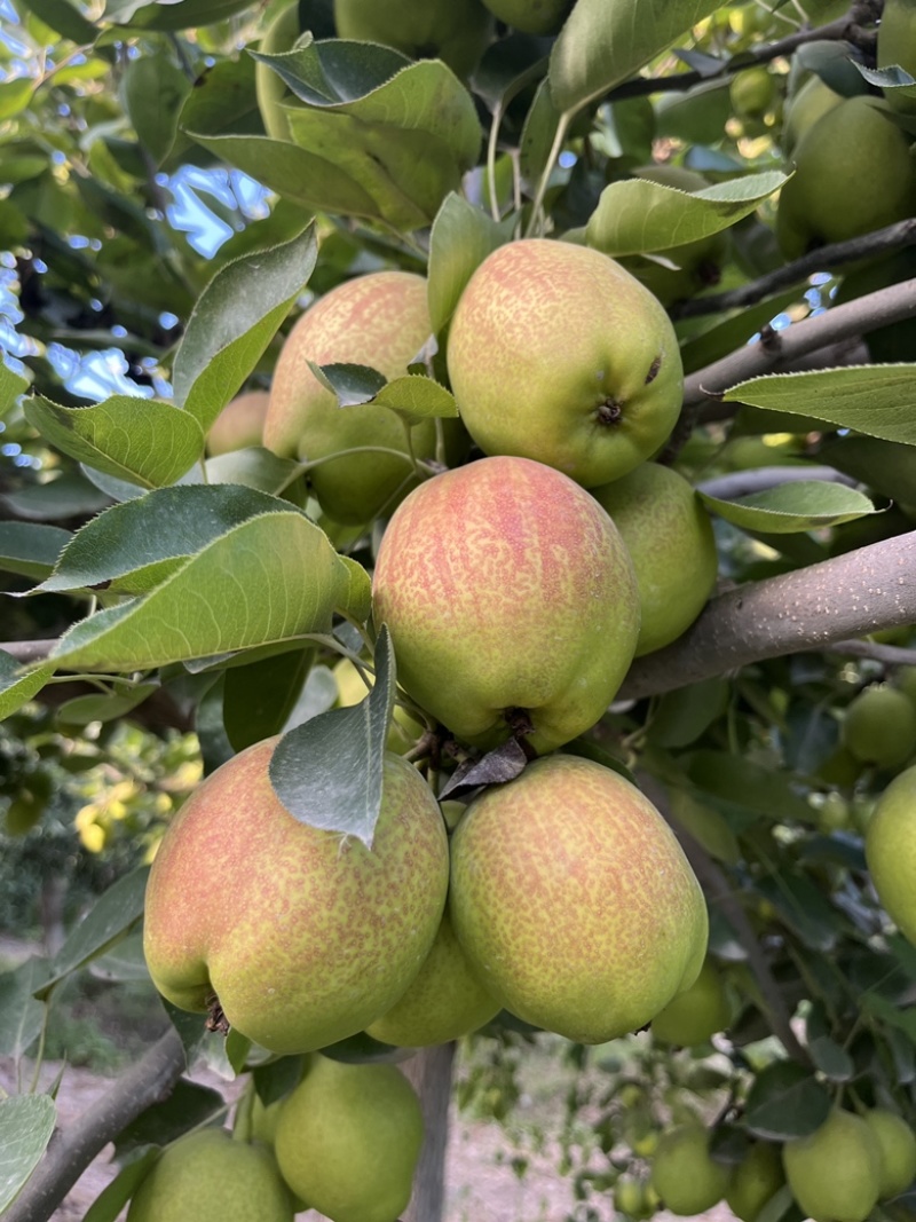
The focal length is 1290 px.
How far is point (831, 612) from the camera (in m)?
0.366
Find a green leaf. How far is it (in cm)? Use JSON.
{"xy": [227, 600], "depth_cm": 28.9}
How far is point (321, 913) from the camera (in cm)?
31.2
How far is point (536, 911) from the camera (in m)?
0.327
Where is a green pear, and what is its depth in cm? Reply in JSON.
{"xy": [293, 906], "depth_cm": 31.2}
